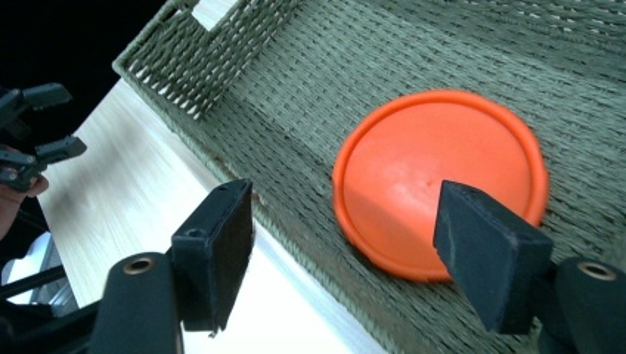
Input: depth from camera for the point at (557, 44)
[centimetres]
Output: 25.3 centimetres
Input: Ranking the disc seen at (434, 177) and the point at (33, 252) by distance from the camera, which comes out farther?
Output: the point at (33, 252)
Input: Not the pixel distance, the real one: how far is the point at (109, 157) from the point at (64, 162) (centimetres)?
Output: 11.3 centimetres
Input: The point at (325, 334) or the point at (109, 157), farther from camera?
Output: the point at (109, 157)
